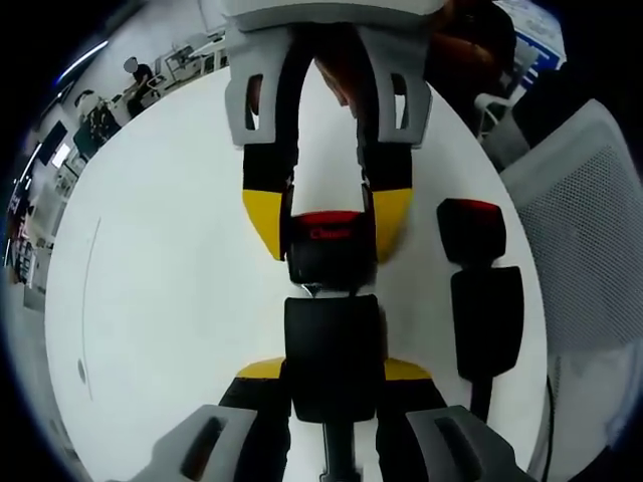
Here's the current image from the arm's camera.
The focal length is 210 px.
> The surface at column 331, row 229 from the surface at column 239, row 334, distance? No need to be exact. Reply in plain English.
Straight line: 0.10 metres.
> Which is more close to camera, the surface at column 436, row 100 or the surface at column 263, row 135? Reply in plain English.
Looks like the surface at column 263, row 135.
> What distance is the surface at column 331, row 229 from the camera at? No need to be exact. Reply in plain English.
Roughly 0.12 metres.
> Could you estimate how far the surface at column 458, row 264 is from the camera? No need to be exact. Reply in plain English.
Approximately 0.14 metres.
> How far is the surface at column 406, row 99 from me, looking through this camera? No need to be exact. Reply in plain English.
Its depth is about 0.07 metres.
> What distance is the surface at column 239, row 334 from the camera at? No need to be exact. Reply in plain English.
It's roughly 0.13 metres from the lens.
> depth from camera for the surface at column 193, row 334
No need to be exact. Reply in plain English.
Roughly 0.13 metres from the viewpoint.
